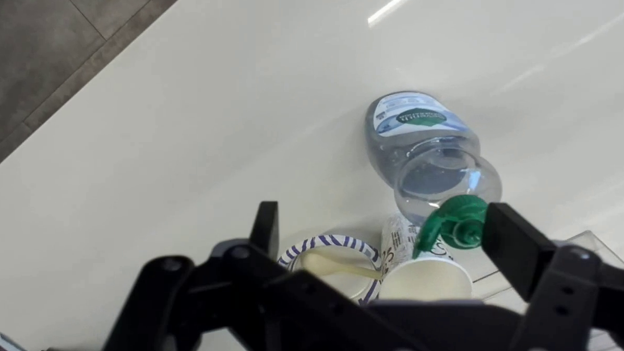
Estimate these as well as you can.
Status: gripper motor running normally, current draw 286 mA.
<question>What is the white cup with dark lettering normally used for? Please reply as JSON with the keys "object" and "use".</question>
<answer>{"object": "cup", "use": "holding drinks"}</answer>
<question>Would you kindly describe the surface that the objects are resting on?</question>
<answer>A glossy white surface</answer>
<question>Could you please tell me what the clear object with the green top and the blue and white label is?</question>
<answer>A bottle</answer>
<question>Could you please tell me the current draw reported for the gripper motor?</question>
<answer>286 mA</answer>
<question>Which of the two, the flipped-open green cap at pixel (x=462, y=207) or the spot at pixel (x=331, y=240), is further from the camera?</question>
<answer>The spot at pixel (x=331, y=240) lies farther out.</answer>
